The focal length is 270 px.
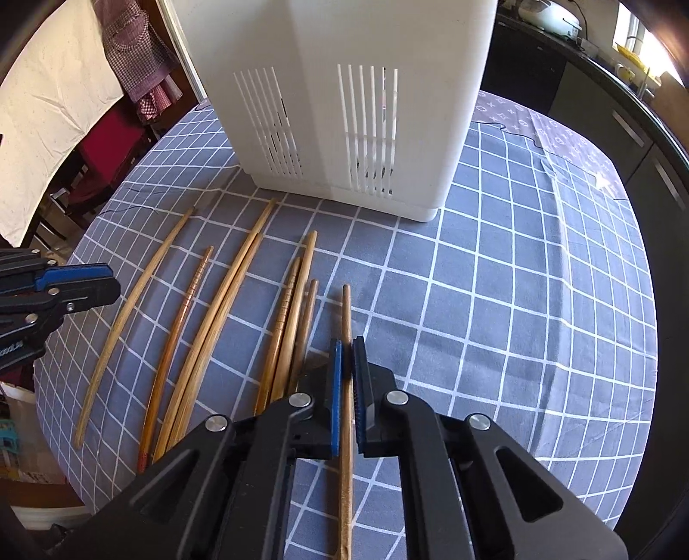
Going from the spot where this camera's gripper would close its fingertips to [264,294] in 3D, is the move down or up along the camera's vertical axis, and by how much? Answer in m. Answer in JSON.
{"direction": "up", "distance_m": 0.031}

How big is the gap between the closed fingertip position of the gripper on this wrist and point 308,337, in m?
0.021

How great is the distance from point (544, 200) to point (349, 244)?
162 mm

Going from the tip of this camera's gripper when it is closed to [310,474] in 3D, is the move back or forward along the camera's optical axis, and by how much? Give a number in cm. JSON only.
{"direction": "back", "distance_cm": 2.4}

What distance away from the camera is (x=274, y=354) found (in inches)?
5.09

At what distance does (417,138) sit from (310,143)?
5.6 cm

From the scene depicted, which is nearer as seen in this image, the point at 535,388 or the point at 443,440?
the point at 443,440

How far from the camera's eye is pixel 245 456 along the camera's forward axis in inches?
2.56

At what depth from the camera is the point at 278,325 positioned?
13.5 cm

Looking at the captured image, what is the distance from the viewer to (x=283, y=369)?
12.5 centimetres

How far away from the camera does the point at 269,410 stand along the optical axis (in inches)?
2.96

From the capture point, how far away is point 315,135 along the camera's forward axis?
0.386ft

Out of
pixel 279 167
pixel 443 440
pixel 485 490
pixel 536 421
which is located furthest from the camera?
pixel 279 167

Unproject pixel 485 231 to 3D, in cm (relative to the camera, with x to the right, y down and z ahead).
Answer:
(9.2, -3.4, 15.0)

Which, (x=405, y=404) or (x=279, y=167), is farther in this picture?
(x=279, y=167)

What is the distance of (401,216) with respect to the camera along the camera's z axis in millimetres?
157

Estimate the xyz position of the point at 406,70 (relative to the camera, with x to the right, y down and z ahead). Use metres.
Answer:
(0.023, -0.077, 0.071)

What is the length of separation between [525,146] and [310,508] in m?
0.325

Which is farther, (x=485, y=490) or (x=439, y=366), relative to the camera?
(x=439, y=366)

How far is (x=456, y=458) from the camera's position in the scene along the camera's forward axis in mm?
63

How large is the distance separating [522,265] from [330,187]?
13.0 cm

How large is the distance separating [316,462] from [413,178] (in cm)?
14.9

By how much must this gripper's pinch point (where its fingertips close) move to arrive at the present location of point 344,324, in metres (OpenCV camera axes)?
(0.000, -0.016, 0.003)

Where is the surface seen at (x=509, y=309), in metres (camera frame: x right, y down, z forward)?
(0.095, 0.014, 0.129)

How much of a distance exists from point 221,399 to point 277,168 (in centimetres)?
14.1

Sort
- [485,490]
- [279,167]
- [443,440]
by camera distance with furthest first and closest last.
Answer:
[279,167] > [443,440] > [485,490]

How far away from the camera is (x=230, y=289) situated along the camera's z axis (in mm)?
147
